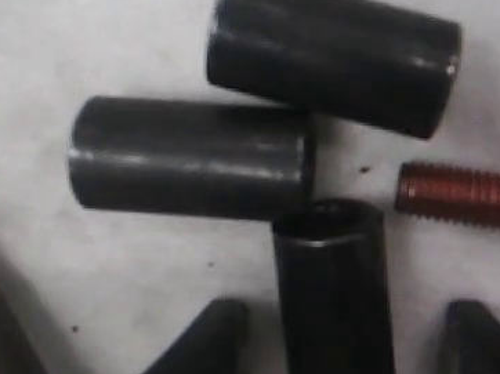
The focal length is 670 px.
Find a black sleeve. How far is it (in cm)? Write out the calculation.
Location: (333, 316)
Edges: (282, 321), (389, 312)
Size in the image = √((389 − 282)² + (321 − 312)²) = 107 px
True size ≈ 1.7 cm
Depth = focal length × true size / size in the image = 670 × 1.7 / 107 = 10.6 cm
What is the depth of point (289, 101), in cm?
9.6
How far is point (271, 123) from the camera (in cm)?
9.6
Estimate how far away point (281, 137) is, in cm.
9.5
